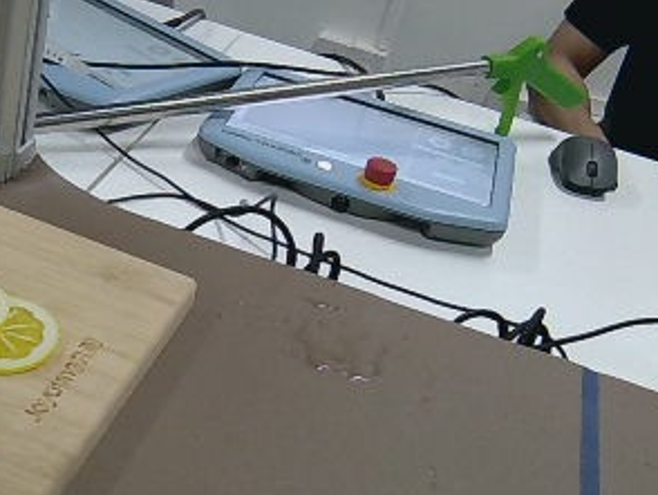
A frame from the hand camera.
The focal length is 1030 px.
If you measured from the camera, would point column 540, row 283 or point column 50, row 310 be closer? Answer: point column 50, row 310
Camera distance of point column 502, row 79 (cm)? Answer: approximately 116.7 cm
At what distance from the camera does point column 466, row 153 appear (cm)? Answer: approximately 107.9 cm
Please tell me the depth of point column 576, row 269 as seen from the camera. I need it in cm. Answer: approximately 99.0 cm
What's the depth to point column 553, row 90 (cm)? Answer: approximately 122.0 cm
